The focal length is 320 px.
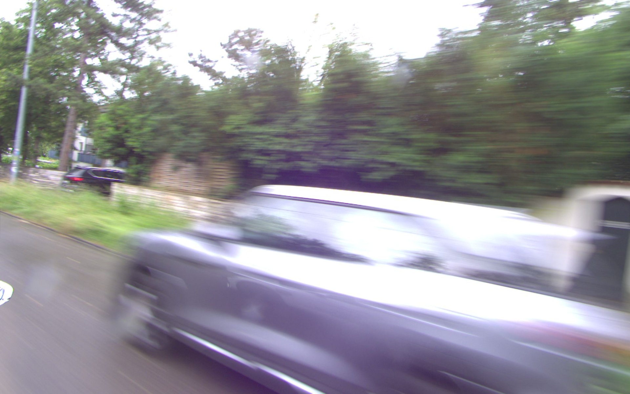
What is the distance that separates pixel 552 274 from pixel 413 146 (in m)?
5.82

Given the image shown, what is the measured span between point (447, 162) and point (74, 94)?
22.0 metres

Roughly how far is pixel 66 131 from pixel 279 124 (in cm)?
1889

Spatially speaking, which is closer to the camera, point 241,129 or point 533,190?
point 533,190

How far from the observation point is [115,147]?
1406 centimetres

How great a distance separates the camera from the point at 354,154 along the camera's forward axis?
7.69 meters

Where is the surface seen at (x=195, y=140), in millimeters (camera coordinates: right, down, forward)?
(-4795, -2491, 12859)

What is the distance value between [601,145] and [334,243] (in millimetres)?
7406

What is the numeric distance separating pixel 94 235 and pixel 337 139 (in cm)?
613

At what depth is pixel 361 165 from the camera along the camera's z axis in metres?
7.77

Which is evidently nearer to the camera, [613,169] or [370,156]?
[370,156]

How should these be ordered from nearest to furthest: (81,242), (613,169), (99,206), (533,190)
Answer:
(533,190), (81,242), (99,206), (613,169)

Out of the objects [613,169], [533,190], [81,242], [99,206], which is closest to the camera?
[533,190]

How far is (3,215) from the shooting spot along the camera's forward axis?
1022 cm

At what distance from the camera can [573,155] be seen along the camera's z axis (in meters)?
6.36

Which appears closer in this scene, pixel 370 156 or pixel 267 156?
pixel 370 156

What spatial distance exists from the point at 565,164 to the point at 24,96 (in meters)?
27.1

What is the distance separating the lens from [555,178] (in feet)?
21.2

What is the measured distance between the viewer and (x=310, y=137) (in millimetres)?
8610

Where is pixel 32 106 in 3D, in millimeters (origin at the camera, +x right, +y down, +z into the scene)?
(-18265, -6125, 20805)

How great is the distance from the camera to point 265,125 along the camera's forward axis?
1111 cm

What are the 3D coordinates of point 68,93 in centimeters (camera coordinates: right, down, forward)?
(-1331, -580, 1739)

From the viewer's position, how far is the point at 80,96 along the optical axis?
1940 centimetres
